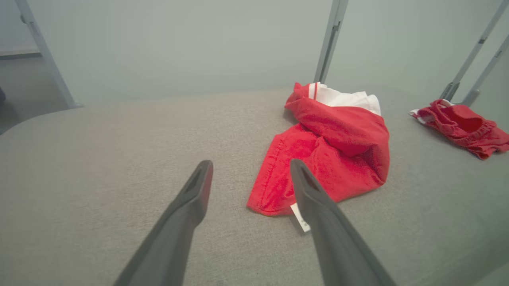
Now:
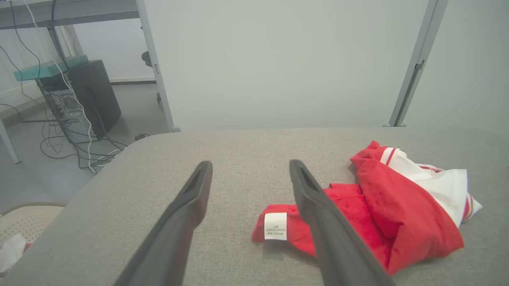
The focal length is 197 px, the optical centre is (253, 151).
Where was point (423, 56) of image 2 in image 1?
[339, 17]
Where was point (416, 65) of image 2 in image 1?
[334, 26]
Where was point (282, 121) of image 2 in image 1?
[211, 88]
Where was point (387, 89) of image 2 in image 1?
[310, 51]
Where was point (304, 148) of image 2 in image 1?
[229, 112]
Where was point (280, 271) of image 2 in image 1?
[206, 247]
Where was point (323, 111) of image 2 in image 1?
[252, 75]
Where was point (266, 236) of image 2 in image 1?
hidden
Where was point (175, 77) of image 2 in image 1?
[63, 38]
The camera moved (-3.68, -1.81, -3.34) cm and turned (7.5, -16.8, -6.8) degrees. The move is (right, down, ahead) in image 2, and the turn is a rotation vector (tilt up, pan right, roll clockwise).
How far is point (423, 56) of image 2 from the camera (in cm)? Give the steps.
Match in image 1: (339, 17)
Lens distortion: too large to triangulate
Estimated depth ≈ 70.8 cm
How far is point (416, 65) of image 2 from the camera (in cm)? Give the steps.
Match in image 1: (334, 26)
Lens distortion: too large to triangulate
Estimated depth ≈ 72.7 cm
